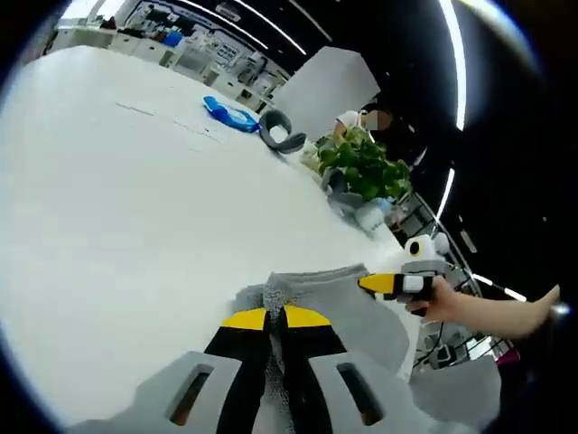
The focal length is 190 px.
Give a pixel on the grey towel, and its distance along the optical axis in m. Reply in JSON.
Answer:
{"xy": [343, 298], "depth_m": 0.197}

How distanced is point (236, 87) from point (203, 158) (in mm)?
2546

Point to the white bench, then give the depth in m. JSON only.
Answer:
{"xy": [135, 208], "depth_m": 0.128}

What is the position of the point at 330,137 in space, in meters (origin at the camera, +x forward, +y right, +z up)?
(0.670, 0.191, 0.315)

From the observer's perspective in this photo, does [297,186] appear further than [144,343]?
Yes

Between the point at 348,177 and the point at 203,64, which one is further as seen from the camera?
the point at 203,64

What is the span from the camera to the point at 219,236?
0.592ft

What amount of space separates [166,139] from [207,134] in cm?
11.5

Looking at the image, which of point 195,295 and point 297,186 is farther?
point 297,186

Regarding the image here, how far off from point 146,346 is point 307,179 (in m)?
0.563

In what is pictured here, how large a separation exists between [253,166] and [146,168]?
0.222m

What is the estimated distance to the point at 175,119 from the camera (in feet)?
0.906

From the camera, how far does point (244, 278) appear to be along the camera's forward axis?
165 millimetres

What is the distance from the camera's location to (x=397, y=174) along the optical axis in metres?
0.581

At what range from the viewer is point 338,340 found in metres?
0.067

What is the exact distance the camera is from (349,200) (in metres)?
0.530

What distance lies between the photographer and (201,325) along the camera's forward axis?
10.8 cm

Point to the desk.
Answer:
(109, 208)

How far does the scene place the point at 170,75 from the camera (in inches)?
18.19

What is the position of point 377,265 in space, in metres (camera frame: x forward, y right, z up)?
(0.482, 0.271, -0.128)
